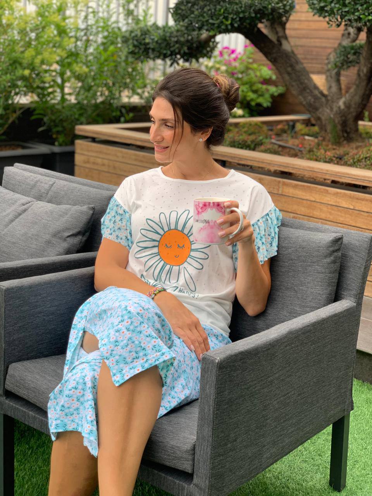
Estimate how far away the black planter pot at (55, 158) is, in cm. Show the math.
Opposite edges: (29, 144), (74, 148)
True size ~ 36.9 cm
Size in pixels = sqrt((74 - 29)**2 + (148 - 144)**2) = 45 px
Focal length ~ 620 px
Distance from the camera = focal length * true size / size in pixels = 620 * 36.9 / 45 = 508.4 cm
